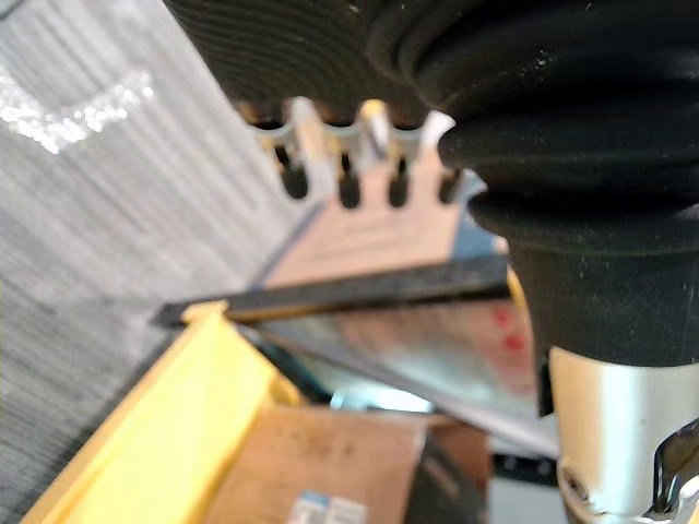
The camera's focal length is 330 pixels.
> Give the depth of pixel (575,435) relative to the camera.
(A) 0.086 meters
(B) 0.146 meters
(B) 0.146 meters
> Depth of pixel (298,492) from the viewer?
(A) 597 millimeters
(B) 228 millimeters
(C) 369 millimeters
(C) 369 millimeters
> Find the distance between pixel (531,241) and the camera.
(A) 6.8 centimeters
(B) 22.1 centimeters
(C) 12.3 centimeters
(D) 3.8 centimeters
(A) 6.8 centimeters
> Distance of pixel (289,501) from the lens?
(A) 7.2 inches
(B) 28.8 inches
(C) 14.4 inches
(C) 14.4 inches
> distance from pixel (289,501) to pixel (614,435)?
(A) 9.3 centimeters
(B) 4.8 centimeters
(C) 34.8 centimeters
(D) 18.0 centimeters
(C) 34.8 centimeters
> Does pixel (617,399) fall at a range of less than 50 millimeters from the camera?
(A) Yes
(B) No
(B) No
